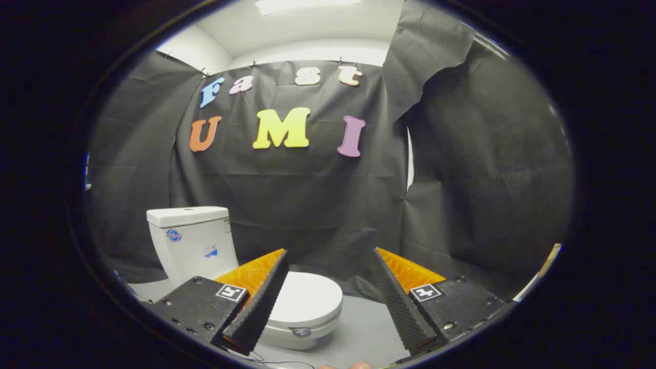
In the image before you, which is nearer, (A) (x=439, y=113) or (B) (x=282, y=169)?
(A) (x=439, y=113)

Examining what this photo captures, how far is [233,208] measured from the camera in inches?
39.68

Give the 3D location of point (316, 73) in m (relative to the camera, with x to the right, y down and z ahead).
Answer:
(-0.128, -1.029, 0.991)

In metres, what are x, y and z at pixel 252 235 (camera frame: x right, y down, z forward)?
(-0.571, 0.399, 1.035)

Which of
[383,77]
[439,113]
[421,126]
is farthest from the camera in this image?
[383,77]

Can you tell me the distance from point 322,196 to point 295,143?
42.4 centimetres

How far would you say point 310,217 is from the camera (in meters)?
1.060

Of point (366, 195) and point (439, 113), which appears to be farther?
point (366, 195)

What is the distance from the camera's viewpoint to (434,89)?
0.521 meters

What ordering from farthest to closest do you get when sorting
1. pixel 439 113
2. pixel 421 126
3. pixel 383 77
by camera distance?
pixel 383 77, pixel 421 126, pixel 439 113

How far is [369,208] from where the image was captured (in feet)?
3.395

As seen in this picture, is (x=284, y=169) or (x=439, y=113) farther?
(x=284, y=169)

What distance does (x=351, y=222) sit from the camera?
1.069 m

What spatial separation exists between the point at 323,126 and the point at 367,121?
0.301 meters

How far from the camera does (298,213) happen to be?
105.1 centimetres

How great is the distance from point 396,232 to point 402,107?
847 millimetres

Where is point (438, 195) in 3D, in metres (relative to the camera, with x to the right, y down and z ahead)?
(0.495, 0.046, 0.654)

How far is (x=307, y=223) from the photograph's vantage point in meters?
1.061

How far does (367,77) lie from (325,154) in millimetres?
816

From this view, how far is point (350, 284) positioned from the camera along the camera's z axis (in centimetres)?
101.4

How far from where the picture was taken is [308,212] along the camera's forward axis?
1.057 meters

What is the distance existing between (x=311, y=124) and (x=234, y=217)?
909mm

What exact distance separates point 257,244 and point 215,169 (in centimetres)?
69.1
